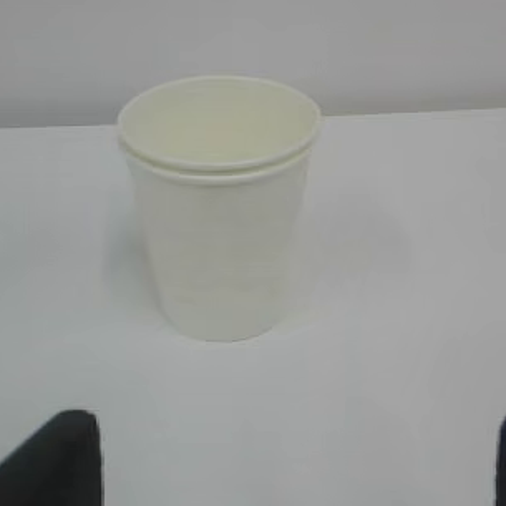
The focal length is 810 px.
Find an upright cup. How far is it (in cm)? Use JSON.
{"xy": [218, 206], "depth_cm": 27.6}
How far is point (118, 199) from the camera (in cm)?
40.9
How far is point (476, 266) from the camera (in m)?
0.366
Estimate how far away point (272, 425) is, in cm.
28.7
